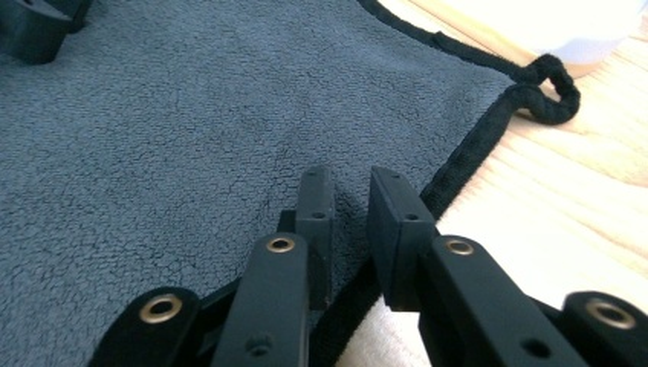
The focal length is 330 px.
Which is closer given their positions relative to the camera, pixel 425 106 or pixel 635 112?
pixel 425 106

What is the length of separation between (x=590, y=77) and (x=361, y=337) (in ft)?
0.580

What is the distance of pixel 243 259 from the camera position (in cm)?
8.8

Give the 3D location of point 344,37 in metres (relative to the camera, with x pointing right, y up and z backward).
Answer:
(0.009, 0.064, -0.145)

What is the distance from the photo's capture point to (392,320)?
0.334 ft

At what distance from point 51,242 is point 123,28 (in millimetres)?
94

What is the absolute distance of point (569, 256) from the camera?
119 millimetres

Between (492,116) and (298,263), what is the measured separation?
98 millimetres

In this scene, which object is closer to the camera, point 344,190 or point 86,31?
point 344,190

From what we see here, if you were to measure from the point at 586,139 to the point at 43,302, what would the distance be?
20.3cm

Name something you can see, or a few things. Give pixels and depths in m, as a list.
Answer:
- black piped hem [465,156]: 0.105 m

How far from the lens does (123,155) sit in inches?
3.90

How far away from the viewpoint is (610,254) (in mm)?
121

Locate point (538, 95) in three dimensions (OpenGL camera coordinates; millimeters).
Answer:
(90, 37, -138)

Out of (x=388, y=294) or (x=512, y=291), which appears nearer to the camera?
(x=512, y=291)

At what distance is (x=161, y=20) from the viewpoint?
0.140m

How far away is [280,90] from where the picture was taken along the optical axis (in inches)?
4.76

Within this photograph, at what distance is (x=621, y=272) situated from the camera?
118mm
